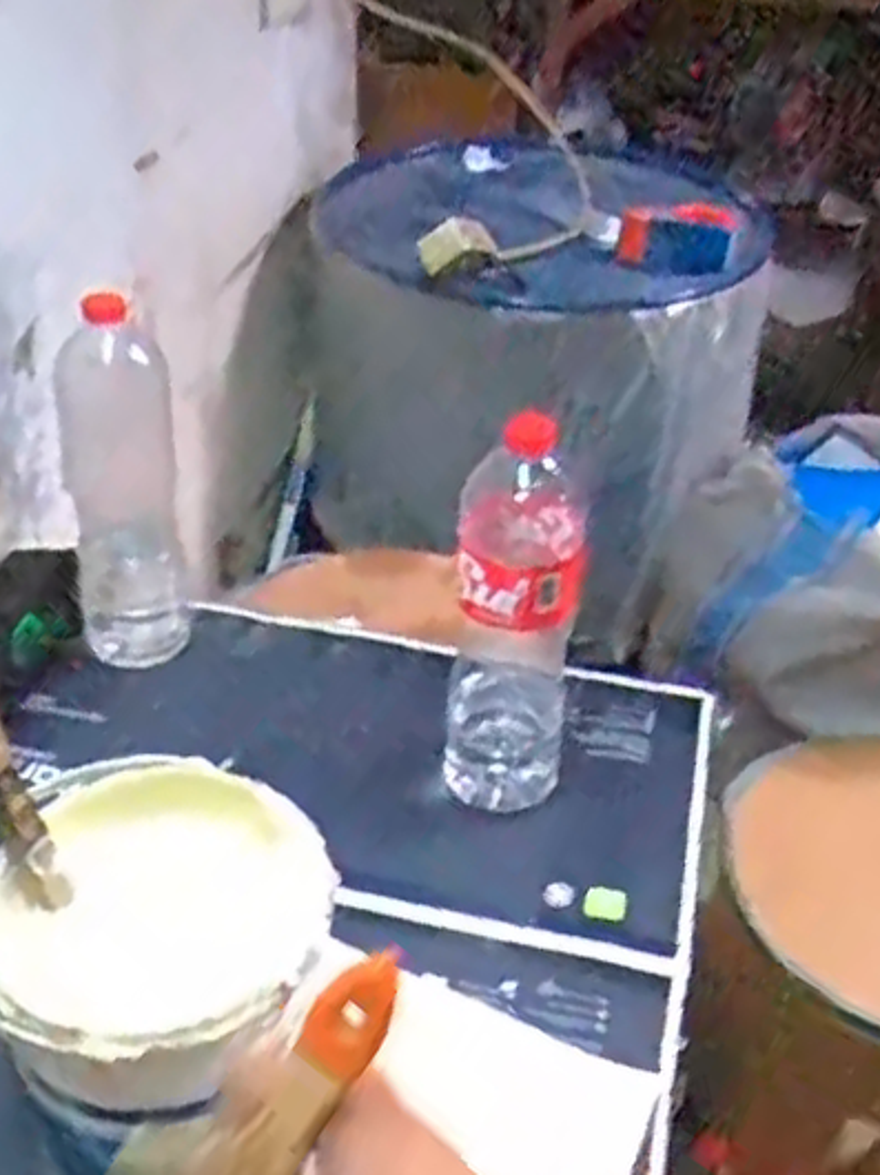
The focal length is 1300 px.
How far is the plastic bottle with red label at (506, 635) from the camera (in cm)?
95.1
